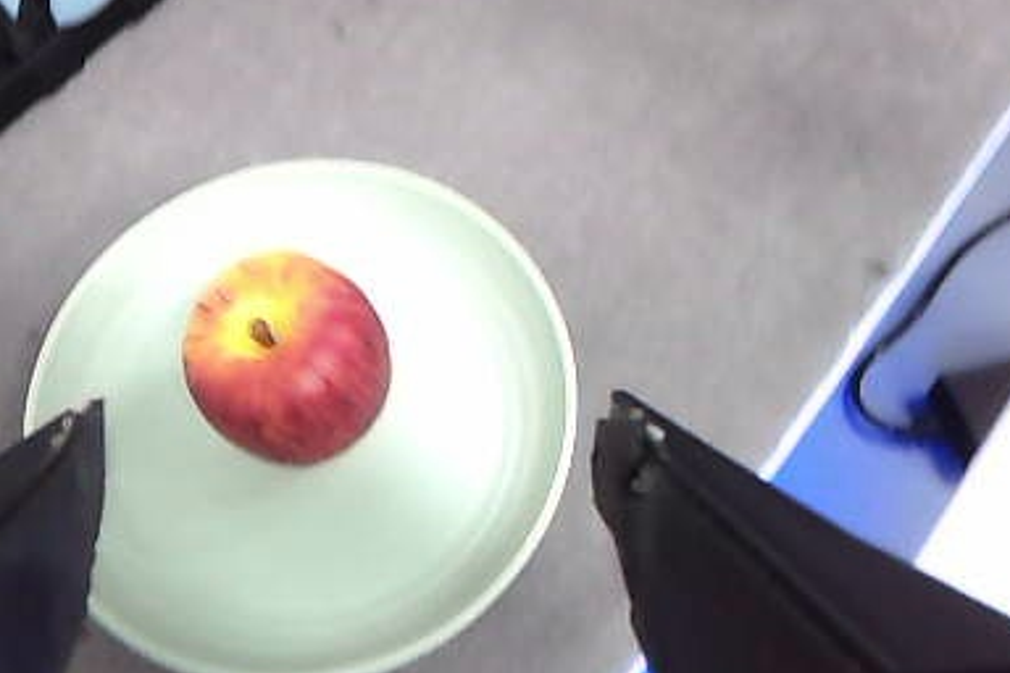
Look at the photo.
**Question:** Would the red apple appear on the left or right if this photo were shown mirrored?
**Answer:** right

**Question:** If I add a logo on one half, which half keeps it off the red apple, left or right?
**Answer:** right

